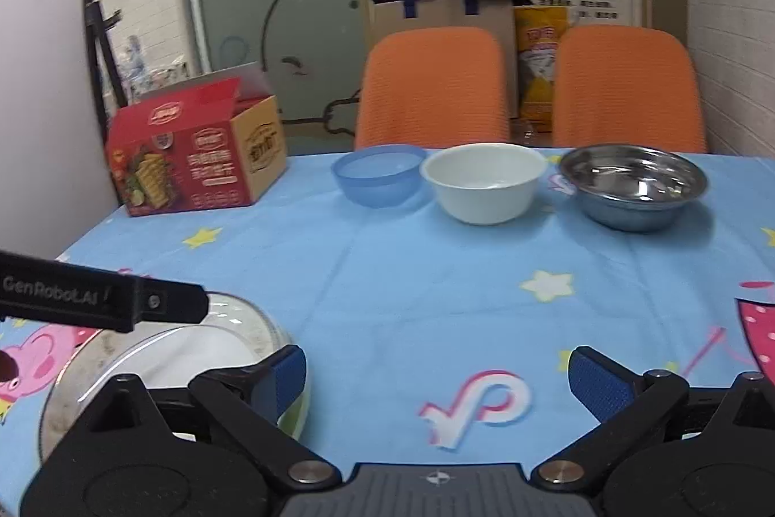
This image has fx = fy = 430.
Q: Any idea how wide the white bowl seen at column 497, row 173 is? Report lengths in meters. Number only.
A: 0.089
Q: Estimate the true distance between the steel bowl seen at column 628, row 186 and the white speckled-rim plate seen at column 236, row 334. Report lengths in meters. Number only.
A: 0.361
Q: How far does the white speckled-rim plate seen at column 236, row 334 lie from the point of view of this shot? Report lengths in meters. Number only.
A: 0.242
Q: Please report the distance between the lens and the steel bowl seen at column 628, row 186. Report lengths in meters. Number only.
A: 0.388
Q: From the camera, how far is the white bowl seen at column 497, row 173? Report lengths in meters. Number only.
A: 0.427
